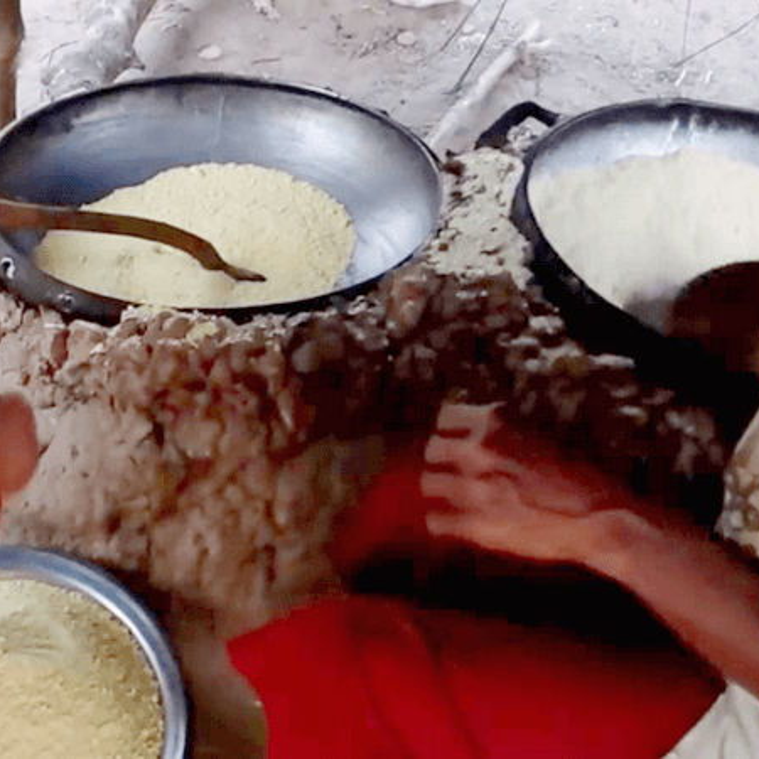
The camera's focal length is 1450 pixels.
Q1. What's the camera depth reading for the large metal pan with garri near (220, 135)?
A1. 1.78 metres

